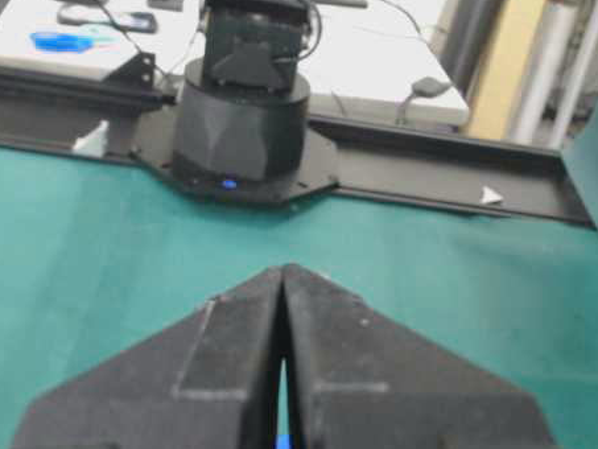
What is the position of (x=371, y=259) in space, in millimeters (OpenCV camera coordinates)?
(61, 30, 724)

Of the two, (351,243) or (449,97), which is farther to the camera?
(449,97)

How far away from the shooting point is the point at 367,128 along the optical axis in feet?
3.06

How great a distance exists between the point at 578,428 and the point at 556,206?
1.112 ft

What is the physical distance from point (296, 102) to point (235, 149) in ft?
0.22

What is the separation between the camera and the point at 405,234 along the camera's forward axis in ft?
2.53

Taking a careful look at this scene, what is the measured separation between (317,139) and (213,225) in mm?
192

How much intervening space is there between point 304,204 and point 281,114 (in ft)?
0.30

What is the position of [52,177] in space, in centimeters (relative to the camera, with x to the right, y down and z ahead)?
(-21.5, -4.1, 74.4)

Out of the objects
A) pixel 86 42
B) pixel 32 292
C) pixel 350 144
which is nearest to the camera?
pixel 32 292

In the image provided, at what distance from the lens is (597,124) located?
87.0 centimetres

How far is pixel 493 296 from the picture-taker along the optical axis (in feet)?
2.32

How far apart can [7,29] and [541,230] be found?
0.70m

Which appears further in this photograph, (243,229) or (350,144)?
(350,144)

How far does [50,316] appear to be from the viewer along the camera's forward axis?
1.927 ft

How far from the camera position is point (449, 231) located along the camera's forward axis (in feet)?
2.59

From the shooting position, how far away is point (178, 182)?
29.22 inches

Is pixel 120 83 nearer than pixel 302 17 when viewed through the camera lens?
No

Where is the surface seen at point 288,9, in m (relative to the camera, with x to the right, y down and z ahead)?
(-0.008, -0.170, 0.687)

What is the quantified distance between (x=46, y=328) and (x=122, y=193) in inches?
7.70

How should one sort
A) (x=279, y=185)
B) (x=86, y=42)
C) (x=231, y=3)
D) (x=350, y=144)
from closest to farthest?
(x=231, y=3) < (x=279, y=185) < (x=350, y=144) < (x=86, y=42)

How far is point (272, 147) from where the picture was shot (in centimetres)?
75.4

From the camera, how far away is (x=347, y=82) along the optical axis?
3.815ft
